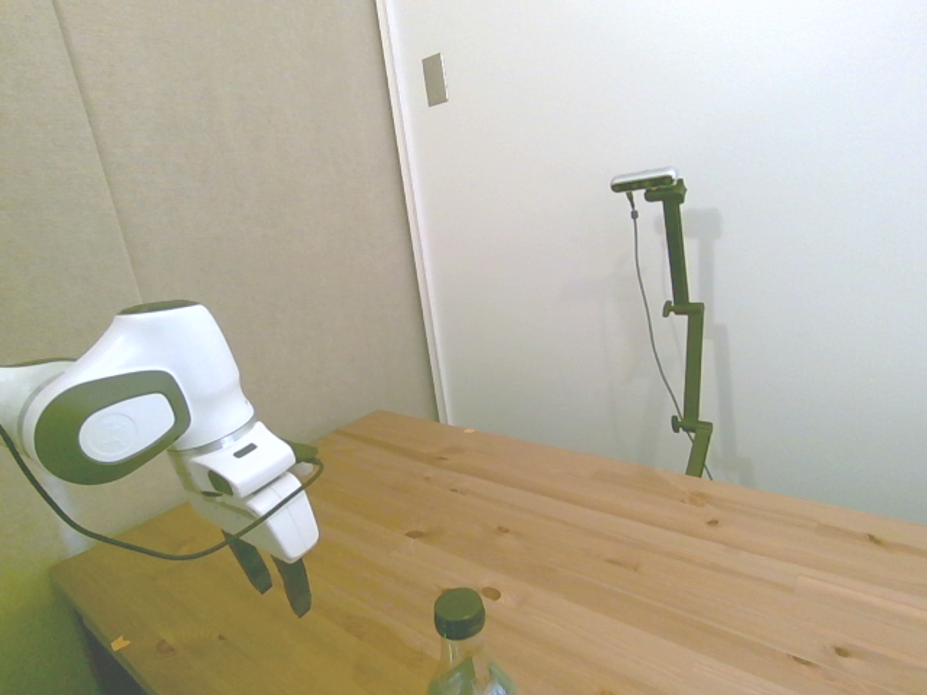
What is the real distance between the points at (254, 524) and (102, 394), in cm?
18.5
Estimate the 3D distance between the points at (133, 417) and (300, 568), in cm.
22.8
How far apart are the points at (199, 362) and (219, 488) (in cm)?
11.6
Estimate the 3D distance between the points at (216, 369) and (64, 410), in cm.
12.0
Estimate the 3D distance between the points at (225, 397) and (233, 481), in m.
0.08
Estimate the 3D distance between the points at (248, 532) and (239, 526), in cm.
1.6
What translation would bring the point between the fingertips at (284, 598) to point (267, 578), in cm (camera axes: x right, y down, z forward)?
-2.8, -1.2, 2.6
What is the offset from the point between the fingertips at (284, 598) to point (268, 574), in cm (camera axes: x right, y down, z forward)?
-2.7, -1.6, 2.8
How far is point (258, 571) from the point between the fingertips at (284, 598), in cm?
4.6
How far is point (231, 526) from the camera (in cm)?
58.6
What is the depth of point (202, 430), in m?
0.52
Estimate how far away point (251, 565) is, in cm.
63.7
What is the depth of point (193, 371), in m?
0.50
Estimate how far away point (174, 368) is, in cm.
49.3
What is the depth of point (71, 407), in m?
0.43
